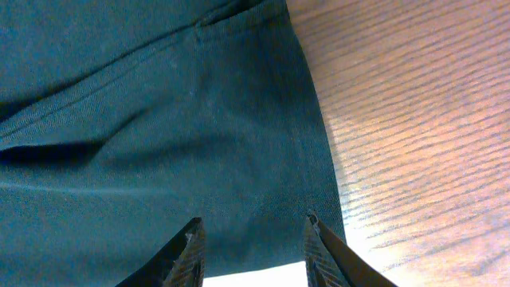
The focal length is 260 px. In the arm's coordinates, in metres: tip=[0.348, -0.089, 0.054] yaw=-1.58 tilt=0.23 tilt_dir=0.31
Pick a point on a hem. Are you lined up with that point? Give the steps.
Hem: at (328, 177)
Where the gripper would land: (260, 177)
Offset right in the image ≈ 0.041 m
Offset up in the image ≈ 0.001 m
Image right, in the arm's axes = (cos(yaw), sin(yaw)) = (cos(-1.58), sin(-1.58)) = (-0.009, -1.000)
Image up, in the arm's axes = (-sin(yaw), cos(yaw)) = (1.000, -0.009)
Move = offset right × image right + offset up × image up = 0.041 × (-0.009, -1.000) + 0.001 × (1.000, -0.009) = (0.001, -0.041) m
Goal = tip + move = (0.348, -0.089) + (0.001, -0.041) = (0.349, -0.130) m
Length of the move = √(0.001² + (-0.041)²) = 0.041 m
Lined up (within 0.02 m)? 0.041 ≥ 0.02, so no
